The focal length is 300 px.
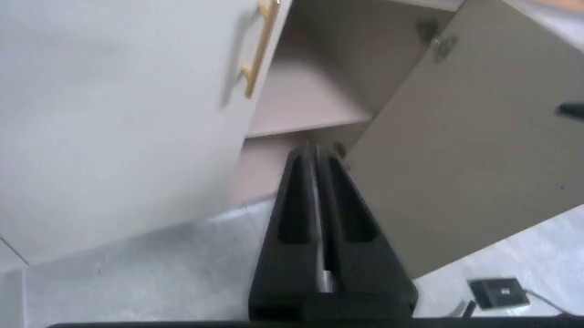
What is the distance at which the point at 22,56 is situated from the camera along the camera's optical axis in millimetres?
262

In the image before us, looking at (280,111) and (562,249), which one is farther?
(562,249)

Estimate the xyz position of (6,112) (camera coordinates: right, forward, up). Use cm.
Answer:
(-28.8, 29.7, 5.4)

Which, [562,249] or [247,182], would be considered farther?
[562,249]

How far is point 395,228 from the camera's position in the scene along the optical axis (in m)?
0.801

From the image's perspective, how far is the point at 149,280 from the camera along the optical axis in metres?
0.738

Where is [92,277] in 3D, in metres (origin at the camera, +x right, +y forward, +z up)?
(-0.472, 0.694, -0.263)

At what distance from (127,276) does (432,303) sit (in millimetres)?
882

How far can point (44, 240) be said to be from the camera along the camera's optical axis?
0.500m

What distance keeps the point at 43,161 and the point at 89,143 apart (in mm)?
57

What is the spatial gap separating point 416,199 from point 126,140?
2.068 ft

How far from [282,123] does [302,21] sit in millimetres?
465

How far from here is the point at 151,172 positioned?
49.3 centimetres

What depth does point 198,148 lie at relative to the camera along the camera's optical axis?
1.659 feet

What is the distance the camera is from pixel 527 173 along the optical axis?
52.0 cm

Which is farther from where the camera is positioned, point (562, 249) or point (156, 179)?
point (562, 249)

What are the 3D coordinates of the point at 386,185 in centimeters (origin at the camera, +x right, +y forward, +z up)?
(24.9, 78.4, -5.0)

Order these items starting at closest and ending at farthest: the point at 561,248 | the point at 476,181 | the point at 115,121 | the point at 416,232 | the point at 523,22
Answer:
the point at 115,121, the point at 523,22, the point at 476,181, the point at 416,232, the point at 561,248

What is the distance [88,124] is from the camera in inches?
13.98

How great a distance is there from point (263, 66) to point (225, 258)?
593 millimetres

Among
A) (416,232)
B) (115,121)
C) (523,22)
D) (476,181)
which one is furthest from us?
(416,232)

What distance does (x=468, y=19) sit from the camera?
1.760 ft

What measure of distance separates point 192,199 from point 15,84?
1.306 feet
